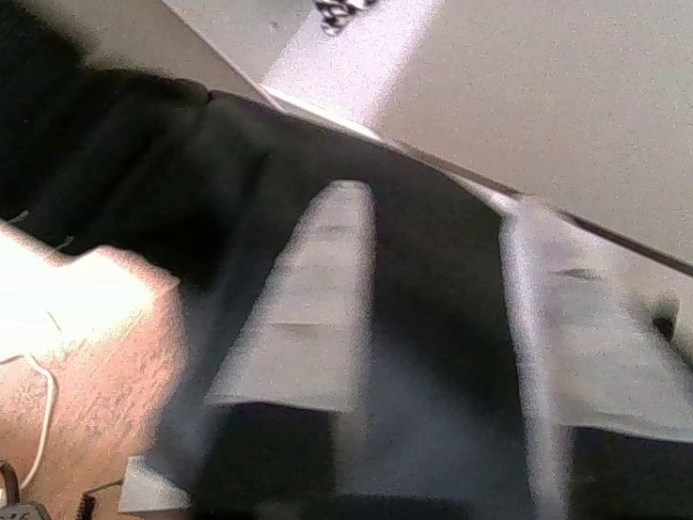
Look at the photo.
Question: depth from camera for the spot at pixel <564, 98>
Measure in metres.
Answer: 0.367 metres.

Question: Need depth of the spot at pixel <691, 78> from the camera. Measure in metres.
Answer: Roughly 0.322 metres from the viewpoint.

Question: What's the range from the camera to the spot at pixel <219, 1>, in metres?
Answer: Its depth is about 0.482 metres.

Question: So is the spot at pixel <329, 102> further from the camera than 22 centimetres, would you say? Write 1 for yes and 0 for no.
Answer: 1

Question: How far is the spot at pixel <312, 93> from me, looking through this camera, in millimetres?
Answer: Its depth is about 500 millimetres.

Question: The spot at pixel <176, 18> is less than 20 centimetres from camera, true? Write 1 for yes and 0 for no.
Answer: 0

